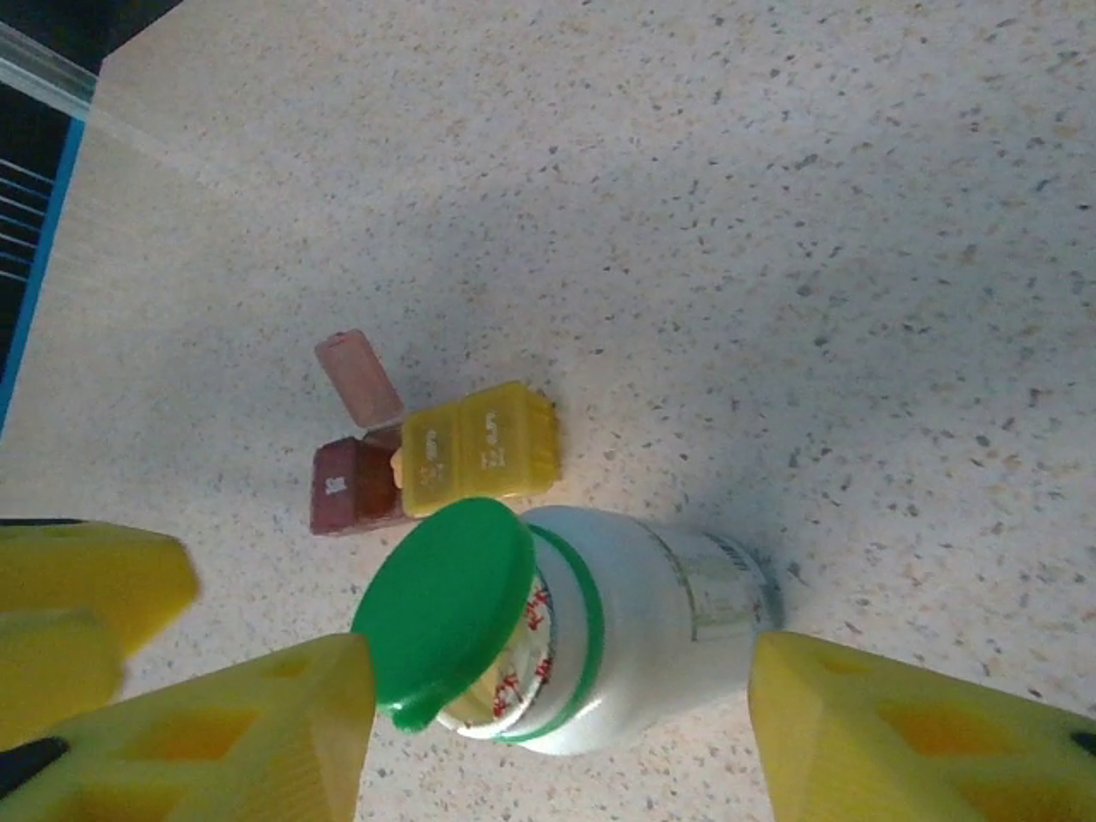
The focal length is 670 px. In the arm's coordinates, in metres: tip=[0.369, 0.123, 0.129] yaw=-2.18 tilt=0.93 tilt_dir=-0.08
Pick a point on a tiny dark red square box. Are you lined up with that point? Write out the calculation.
Tiny dark red square box: at (351, 488)
Spot straight below the gripper: (797, 646)
Error right in the picture ≈ -0.164 m
Error up in the picture ≈ 0.060 m
Picture right, in the arm's axes = (cos(yaw), sin(yaw)) = (cos(-2.18), sin(-2.18)) = (-0.572, -0.820)
Picture up, in the arm's axes = (-sin(yaw), cos(yaw)) = (0.820, -0.572)
Move = error right · picture right + error up · picture up = -0.164 · (-0.572, -0.820) + 0.060 · (0.820, -0.572) = (0.143, 0.100) m
Target = tip + move = (0.369, 0.123) + (0.143, 0.100) = (0.512, 0.223) m
Length of the move = √(0.143² + 0.100²) = 0.174 m
Lined up (within 0.02 m)? 0.174 ≥ 0.02, so no
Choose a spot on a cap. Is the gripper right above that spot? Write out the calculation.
Cap: at (449, 603)
Spot straight below the gripper: (797, 646)
Error right in the picture ≈ -0.022 m
Error up in the picture ≈ 0.009 m
Picture right, in the arm's axes = (cos(yaw), sin(yaw)) = (cos(-2.18), sin(-2.18)) = (-0.572, -0.820)
Picture up, in the arm's axes = (-sin(yaw), cos(yaw)) = (0.820, -0.572)
Move = error right · picture right + error up · picture up = -0.022 · (-0.572, -0.820) + 0.009 · (0.820, -0.572) = (0.020, 0.013) m
Target = tip + move = (0.369, 0.123) + (0.020, 0.013) = (0.389, 0.136) m
Length of the move = √(0.020² + 0.013²) = 0.024 m
Lined up (within 0.02 m)? 0.024 ≥ 0.02, so no
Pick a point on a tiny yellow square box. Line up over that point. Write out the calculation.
Tiny yellow square box: at (480, 449)
Spot straight below the gripper: (797, 646)
Error right in the picture ≈ -0.095 m
Error up in the picture ≈ 0.066 m
Picture right, in the arm's axes = (cos(yaw), sin(yaw)) = (cos(-2.18), sin(-2.18)) = (-0.572, -0.820)
Picture up, in the arm's axes = (-sin(yaw), cos(yaw)) = (0.820, -0.572)
Move = error right · picture right + error up · picture up = -0.095 · (-0.572, -0.820) + 0.066 · (0.820, -0.572) = (0.108, 0.040) m
Target = tip + move = (0.369, 0.123) + (0.108, 0.040) = (0.477, 0.163) m
Length of the move = √(0.108² + 0.040²) = 0.115 m
Lined up before the move (within 0.02 m)? 0.115 ≥ 0.02, so no
